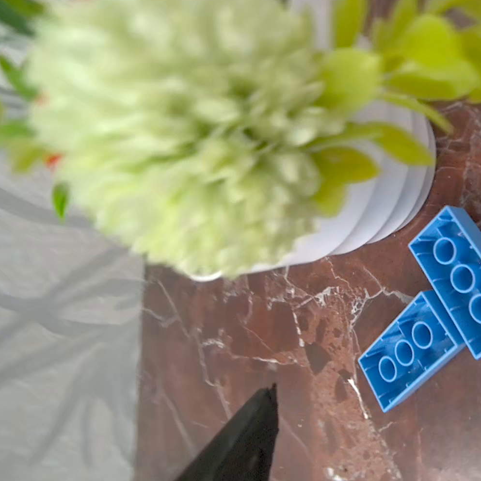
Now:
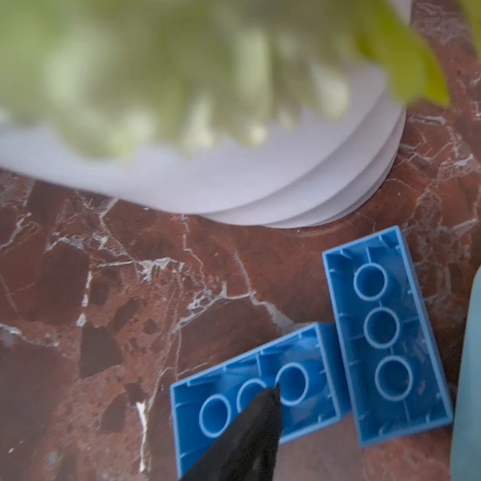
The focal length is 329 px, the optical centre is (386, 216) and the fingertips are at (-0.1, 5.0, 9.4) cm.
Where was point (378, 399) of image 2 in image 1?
[480, 326]
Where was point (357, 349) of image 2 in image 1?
[456, 299]
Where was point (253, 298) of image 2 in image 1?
[385, 292]
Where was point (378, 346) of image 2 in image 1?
[465, 291]
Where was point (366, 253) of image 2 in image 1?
[438, 232]
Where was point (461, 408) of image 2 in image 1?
out of view
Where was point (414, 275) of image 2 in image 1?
[476, 233]
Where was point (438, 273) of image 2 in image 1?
out of view
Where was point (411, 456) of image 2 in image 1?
out of view
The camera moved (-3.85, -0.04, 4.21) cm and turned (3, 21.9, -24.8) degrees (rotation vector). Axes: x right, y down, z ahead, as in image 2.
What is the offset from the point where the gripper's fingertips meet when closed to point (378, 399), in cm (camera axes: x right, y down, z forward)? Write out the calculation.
Same point in image 1: (480, 326)
Lens distortion: small
Without the rotation = (480, 326) rotated by (-3, -21.9, 24.8) degrees = (297, 347)
Shift in x = 297 − 378 = -81 px
Pixels from centre = 297 − 386 = -89 px
Depth = (focal length × move right − pixels from centre × move ahead) ÷ shift = (329 × (-3.85) − (-89) × 4.21) ÷ (-81) = (-1266.65 − (-374.69)) ÷ (-81) = -891.96 ÷ (-81) = 11.0 cm
Right of the camera ≈ -0.3 cm
Down from the camera ≈ 5.8 cm
Offset = (right, down, depth) − fingertips = (-0.3, 5.8, 11.0) − (-0.1, 5.0, 9.4) = (-0.2, 0.8, 1.6) cm
Between the fingers? maybe
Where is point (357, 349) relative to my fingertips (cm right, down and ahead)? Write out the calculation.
Same point in image 1: (456, 299)
Lens distortion: small
Without the rotation = (456, 299) rotated by (-3, -21.9, 24.8) degrees = (286, 313)
Shift in x = 286 − 357 = -71 px
Pixels from centre = 286 − 386 = -100 px
Depth = (focal length × move right − pixels from centre × move ahead) ÷ shift = (329 × (-3.85) − (-100) × 4.21) ÷ (-71) = (-1266.65 − (-421)) ÷ (-71) = -845.65 ÷ (-71) = 11.9 cm
Right of the camera ≈ -1.1 cm
Down from the camera ≈ 4.6 cm
Offset = (right, down, depth) − fingertips = (-1.1, 4.6, 11.9) − (-0.1, 5.0, 9.4) = (-1.0, -0.4, 2.5) cm
Between the fingers? no
